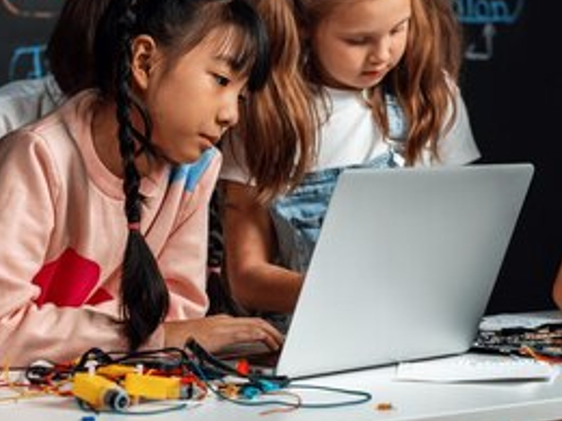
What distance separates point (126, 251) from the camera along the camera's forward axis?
2.17 metres

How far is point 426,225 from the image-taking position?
2.06 meters

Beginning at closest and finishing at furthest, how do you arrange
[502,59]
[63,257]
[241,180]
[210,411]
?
[210,411] < [63,257] < [241,180] < [502,59]

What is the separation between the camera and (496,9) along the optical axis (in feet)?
12.4

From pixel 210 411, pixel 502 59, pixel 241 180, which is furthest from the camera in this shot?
pixel 502 59

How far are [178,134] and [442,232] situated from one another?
35cm

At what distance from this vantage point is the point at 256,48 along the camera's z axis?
2228 millimetres

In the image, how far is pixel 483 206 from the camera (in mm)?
2142

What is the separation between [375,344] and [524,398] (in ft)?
0.76

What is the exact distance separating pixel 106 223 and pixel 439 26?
2.51ft

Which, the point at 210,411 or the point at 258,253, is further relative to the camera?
the point at 258,253

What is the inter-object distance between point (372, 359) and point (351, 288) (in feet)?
0.48

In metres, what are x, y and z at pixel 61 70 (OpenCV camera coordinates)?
(-0.31, -0.20, 2.50)

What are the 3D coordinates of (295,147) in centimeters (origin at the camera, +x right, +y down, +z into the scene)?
(2, -9, 251)

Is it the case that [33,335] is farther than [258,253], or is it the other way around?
[258,253]

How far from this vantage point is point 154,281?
2.15 m

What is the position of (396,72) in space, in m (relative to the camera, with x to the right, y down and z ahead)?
(0.18, -0.21, 2.69)

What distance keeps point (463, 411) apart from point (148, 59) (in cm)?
65

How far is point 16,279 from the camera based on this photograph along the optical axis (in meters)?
2.06

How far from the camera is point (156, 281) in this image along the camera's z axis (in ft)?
7.05

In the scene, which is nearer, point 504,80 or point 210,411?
point 210,411

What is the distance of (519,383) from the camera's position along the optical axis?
2042mm

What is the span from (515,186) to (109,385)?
2.06 ft
